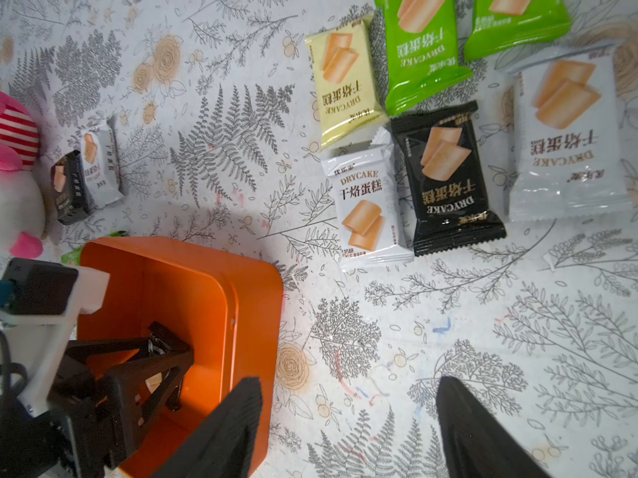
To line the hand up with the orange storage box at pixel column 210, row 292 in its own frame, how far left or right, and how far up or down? Left 13.8 cm, then down 7.5 cm
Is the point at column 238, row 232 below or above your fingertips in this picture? Above
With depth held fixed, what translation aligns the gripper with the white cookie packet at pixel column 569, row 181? Right 12.0 cm, then up 4.8 cm
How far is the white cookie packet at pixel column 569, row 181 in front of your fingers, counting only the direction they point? 8.3 cm
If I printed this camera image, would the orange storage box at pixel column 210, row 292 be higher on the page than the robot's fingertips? Yes
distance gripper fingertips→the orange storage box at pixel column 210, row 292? 21.8 cm
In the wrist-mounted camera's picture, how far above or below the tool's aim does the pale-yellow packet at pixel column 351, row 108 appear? Up 8.0 cm
